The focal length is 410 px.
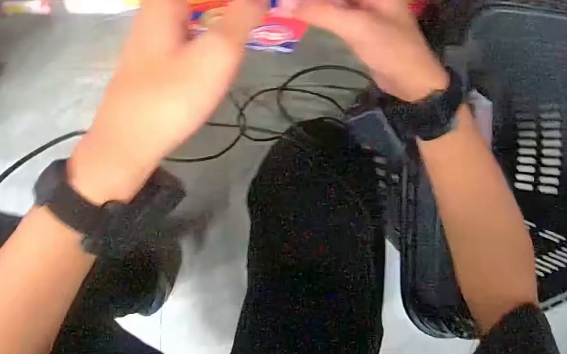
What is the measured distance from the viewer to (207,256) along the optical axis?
0.777m

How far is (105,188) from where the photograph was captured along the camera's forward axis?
0.638 ft

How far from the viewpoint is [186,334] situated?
0.805 m

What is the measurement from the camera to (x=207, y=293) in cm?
79.1
